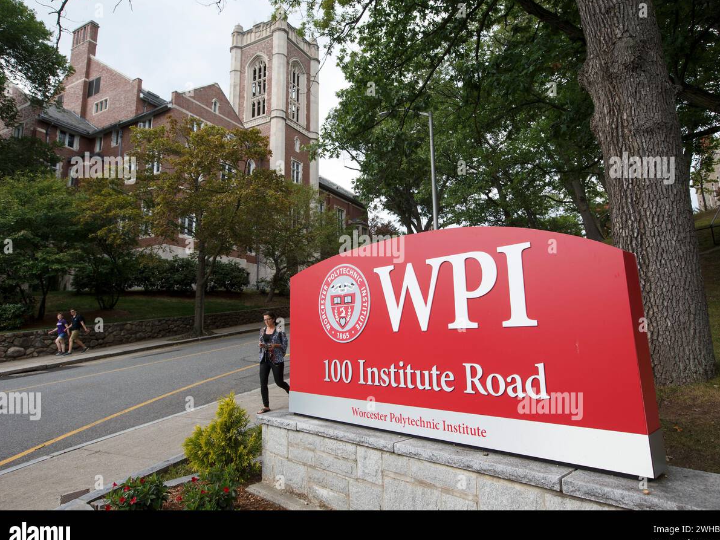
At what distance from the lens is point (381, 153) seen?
11302 mm

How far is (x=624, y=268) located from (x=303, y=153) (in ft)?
153

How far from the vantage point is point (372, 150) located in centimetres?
1152

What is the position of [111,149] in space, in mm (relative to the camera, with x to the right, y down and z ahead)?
(-22365, -10891, 38090)

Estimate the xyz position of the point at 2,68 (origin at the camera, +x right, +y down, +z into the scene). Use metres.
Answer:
(-22.43, -12.66, 26.78)

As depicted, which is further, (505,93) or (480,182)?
(480,182)

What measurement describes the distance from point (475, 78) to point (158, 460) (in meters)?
10.1

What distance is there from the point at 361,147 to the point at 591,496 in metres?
15.0

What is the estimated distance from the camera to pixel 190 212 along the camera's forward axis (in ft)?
65.1

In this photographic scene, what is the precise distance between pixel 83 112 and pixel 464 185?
136ft

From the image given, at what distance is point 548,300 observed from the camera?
104 inches

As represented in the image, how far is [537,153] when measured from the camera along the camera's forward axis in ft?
59.6

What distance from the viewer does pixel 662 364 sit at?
15.8 ft

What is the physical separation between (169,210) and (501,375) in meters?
19.2

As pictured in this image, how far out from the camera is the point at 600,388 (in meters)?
2.42

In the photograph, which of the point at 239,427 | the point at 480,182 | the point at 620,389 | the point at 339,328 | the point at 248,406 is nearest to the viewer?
the point at 620,389

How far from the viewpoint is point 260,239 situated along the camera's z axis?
24.7 meters

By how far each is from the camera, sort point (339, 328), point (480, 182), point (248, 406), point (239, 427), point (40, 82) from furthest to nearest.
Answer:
point (40, 82) → point (480, 182) → point (248, 406) → point (239, 427) → point (339, 328)

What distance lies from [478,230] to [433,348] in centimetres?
98

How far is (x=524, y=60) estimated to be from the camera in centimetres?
858

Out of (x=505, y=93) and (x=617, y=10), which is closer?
(x=617, y=10)

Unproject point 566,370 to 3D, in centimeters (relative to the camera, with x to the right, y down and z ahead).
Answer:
(129, 62, 253)

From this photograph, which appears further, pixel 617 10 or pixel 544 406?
pixel 617 10
